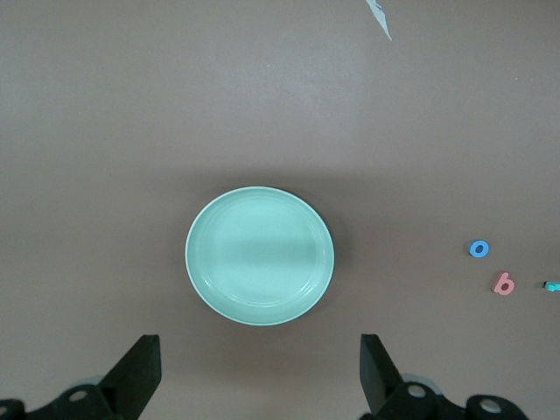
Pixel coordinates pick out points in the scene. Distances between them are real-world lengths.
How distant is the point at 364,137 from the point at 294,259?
18.8cm

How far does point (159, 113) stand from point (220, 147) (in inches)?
3.44

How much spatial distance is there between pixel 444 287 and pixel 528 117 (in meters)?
0.247

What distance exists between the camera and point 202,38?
409 millimetres

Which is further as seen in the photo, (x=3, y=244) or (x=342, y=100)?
(x=3, y=244)

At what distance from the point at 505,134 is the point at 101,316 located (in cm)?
61.9

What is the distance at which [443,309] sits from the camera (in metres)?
0.491

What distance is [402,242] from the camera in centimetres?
46.7

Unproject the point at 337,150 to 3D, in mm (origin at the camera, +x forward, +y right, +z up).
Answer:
(439, 71, 81)

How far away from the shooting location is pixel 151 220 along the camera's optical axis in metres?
0.470

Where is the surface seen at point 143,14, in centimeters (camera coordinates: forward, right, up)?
(40.4, -16.8, 24.0)

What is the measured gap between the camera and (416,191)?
44.9 cm

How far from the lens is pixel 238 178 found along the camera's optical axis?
0.452m

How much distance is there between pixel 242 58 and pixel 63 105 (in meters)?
0.240

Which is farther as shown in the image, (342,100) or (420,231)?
(420,231)

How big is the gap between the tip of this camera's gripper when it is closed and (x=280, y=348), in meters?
0.379

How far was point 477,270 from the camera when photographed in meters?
0.474

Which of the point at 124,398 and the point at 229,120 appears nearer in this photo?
the point at 124,398

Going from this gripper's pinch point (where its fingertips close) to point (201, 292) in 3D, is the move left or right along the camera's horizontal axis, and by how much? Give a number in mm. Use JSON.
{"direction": "left", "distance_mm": 102}

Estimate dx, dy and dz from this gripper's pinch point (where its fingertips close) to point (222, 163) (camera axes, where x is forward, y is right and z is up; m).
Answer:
(0.283, -0.069, 0.129)

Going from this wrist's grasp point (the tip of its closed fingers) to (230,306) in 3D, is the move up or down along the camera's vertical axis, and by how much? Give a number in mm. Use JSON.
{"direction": "down", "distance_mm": 70}

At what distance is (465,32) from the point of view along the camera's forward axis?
1.311ft

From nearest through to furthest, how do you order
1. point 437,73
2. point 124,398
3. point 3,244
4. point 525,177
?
1. point 124,398
2. point 437,73
3. point 525,177
4. point 3,244

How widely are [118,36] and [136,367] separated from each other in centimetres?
42.2

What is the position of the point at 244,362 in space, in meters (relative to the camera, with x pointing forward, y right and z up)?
(0.523, -0.059, -0.230)

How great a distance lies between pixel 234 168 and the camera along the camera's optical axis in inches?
17.65

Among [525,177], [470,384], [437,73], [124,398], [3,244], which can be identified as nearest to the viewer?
[124,398]
